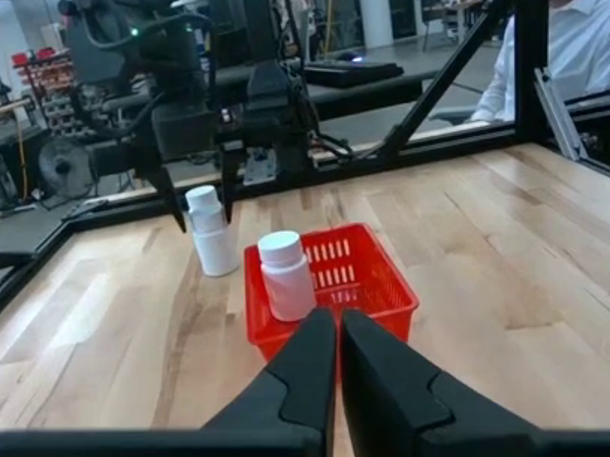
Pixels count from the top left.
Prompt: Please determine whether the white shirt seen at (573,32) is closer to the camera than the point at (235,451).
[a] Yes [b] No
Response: b

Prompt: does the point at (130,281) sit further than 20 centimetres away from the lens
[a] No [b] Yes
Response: b

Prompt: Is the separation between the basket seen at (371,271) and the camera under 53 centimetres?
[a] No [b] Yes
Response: b

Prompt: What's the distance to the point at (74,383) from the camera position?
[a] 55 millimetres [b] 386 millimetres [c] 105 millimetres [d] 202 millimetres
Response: b

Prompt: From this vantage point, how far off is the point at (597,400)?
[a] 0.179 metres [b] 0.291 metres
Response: b

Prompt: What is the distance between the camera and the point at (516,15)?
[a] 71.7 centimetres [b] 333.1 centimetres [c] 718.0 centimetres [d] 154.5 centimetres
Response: a

